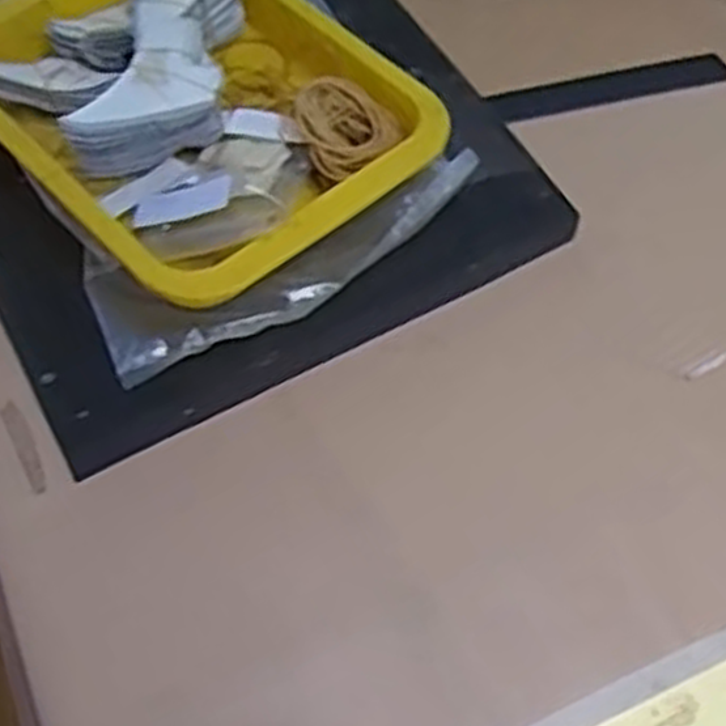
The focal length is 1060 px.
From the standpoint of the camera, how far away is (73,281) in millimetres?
553

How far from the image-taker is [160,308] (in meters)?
0.537

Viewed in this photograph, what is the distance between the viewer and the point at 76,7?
2.005 ft

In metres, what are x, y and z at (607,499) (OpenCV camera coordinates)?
(0.121, 0.067, 0.527)

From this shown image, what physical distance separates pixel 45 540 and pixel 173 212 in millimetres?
177

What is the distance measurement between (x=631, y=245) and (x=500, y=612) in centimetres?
22.9

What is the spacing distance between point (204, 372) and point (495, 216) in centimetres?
18.0

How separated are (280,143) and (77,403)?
17.9cm

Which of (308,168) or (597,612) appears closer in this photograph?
(597,612)

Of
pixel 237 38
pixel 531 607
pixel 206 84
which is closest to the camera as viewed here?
pixel 531 607

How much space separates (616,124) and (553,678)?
0.345 meters

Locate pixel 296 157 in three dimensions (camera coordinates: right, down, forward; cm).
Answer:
(-3.7, -11.3, 57.4)

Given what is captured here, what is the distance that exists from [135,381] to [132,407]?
14 millimetres

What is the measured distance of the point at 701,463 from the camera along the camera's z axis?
53.5 cm

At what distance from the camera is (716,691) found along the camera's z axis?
47.4 centimetres

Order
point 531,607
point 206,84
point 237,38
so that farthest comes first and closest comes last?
point 237,38 → point 206,84 → point 531,607

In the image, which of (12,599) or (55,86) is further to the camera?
(55,86)

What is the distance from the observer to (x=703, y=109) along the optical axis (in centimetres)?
65.3

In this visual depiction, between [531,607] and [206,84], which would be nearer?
[531,607]

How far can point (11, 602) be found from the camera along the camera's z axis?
0.502 meters

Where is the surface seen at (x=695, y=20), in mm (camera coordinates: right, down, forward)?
(217, -224, 683)

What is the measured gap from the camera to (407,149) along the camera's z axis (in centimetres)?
55.4

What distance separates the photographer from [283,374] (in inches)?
21.61
